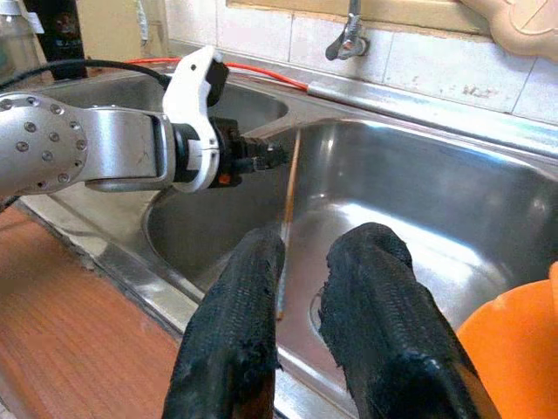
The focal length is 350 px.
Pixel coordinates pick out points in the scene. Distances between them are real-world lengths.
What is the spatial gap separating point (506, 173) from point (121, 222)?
417 millimetres

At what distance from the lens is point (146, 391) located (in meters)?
0.165

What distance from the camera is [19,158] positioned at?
0.192 meters

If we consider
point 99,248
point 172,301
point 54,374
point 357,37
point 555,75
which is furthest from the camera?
point 357,37

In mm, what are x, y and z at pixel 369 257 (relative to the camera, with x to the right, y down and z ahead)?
(21, 12, 80)

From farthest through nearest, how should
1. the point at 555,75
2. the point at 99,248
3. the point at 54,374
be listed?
1. the point at 555,75
2. the point at 99,248
3. the point at 54,374

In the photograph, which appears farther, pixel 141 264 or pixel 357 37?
pixel 357 37

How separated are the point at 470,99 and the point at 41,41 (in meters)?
0.675

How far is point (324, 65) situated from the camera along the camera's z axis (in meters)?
0.607

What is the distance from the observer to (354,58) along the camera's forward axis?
22.31 inches

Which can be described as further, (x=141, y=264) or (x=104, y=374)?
(x=141, y=264)

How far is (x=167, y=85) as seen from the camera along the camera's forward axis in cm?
32.6

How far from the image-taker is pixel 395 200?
0.510 metres

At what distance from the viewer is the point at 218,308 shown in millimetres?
66

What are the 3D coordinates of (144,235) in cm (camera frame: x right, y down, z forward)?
(-10.0, 2.1, 26.3)

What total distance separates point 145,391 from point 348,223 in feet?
1.319

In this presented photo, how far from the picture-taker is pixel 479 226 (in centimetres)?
44.9

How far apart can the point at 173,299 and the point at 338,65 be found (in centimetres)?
50.6

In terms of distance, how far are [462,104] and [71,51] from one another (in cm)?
63.8

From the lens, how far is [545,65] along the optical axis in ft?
1.390

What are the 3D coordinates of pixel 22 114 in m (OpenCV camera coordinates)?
(-0.143, -0.051, 0.195)

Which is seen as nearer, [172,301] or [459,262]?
[172,301]

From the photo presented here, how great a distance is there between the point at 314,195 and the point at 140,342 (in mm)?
382
